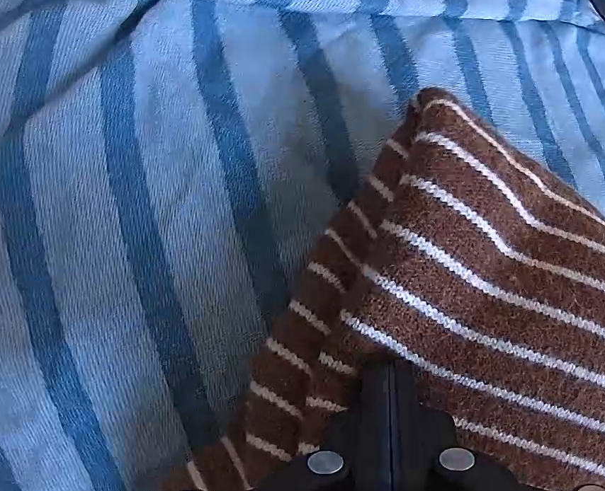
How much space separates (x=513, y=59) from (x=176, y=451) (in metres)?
0.235

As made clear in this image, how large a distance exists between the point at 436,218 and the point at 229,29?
111 mm

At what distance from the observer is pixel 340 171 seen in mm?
162

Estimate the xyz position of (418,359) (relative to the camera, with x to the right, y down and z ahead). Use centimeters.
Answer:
(2.9, 2.9, 10.5)

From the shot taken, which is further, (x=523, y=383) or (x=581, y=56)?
(x=581, y=56)

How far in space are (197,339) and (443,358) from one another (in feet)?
0.264

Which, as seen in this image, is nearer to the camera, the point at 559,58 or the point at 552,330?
the point at 552,330

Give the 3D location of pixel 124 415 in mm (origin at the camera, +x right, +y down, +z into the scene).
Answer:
(-62, 56, 131)

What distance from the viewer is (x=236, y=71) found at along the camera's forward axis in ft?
0.508

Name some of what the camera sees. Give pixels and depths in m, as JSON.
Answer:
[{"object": "blue striped blanket", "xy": [67, 174], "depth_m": 0.134}]

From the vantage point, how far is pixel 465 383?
0.335 ft

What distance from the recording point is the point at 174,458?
0.435 feet

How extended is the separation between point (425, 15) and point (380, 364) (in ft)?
0.530

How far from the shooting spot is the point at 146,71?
0.472 feet

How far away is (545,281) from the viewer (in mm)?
105

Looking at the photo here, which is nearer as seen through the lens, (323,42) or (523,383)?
(523,383)

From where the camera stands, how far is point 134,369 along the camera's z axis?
5.29 inches

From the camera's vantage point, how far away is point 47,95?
0.131 m
